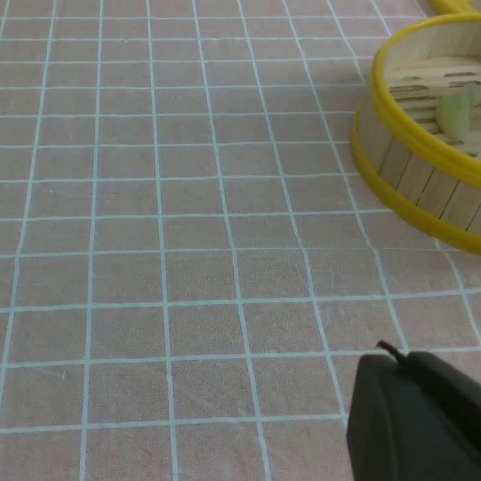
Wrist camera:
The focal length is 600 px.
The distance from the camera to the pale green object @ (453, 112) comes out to 455 millimeters.
